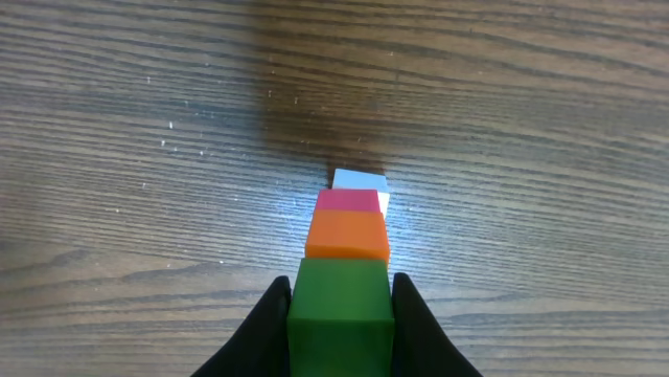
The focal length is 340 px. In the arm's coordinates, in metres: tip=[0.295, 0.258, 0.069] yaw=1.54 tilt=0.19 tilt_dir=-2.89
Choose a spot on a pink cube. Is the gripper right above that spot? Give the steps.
Pink cube: at (350, 201)
Where the gripper would land: (334, 297)
Error right in the image ≈ 0.004 m
Error up in the image ≈ 0.014 m
Image right, in the arm's axes = (cos(yaw), sin(yaw)) = (cos(1.54), sin(1.54)) = (0.031, 1.000)
Image up, in the arm's axes = (-sin(yaw), cos(yaw)) = (-1.000, 0.031)
Move = error right × image right + error up × image up = 0.004 × (0.031, 1.000) + 0.014 × (-1.000, 0.031) = (-0.014, 0.004) m
New position = tip + move = (0.295, 0.258) + (-0.014, 0.004) = (0.281, 0.262) m
Length of the move = √((-0.014)² + 0.004²) = 0.015 m
Lined up (within 0.02 m)? 0.015 < 0.02, so yes
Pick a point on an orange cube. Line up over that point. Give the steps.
Orange cube: at (348, 235)
Where the gripper would land: (334, 297)
Error right in the image ≈ 0.003 m
Error up in the image ≈ 0.012 m
Image right, in the arm's axes = (cos(yaw), sin(yaw)) = (cos(1.54), sin(1.54)) = (0.031, 1.000)
Image up, in the arm's axes = (-sin(yaw), cos(yaw)) = (-1.000, 0.031)
Move = error right × image right + error up × image up = 0.003 × (0.031, 1.000) + 0.012 × (-1.000, 0.031) = (-0.012, 0.003) m
New position = tip + move = (0.295, 0.258) + (-0.012, 0.003) = (0.283, 0.261) m
Length of the move = √((-0.012)² + 0.003²) = 0.012 m
Lined up to begin with (within 0.02 m)? 0.012 < 0.02, so yes
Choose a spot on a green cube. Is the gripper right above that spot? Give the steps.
Green cube: at (342, 313)
Where the gripper would land: (334, 297)
Error right in the image ≈ 0.003 m
Error up in the image ≈ 0.006 m, after correcting for the viewing angle (in raw pixels, the point is below the landing spot)
Image right, in the arm's axes = (cos(yaw), sin(yaw)) = (cos(1.54), sin(1.54)) = (0.031, 1.000)
Image up, in the arm's axes = (-sin(yaw), cos(yaw)) = (-1.000, 0.031)
Move = error right × image right + error up × image up = 0.003 × (0.031, 1.000) + 0.006 × (-1.000, 0.031) = (-0.006, 0.003) m
New position = tip + move = (0.295, 0.258) + (-0.006, 0.003) = (0.289, 0.261) m
Length of the move = √((-0.006)² + 0.003²) = 0.007 m
Lined up (within 0.02 m)? 0.007 < 0.02, so yes
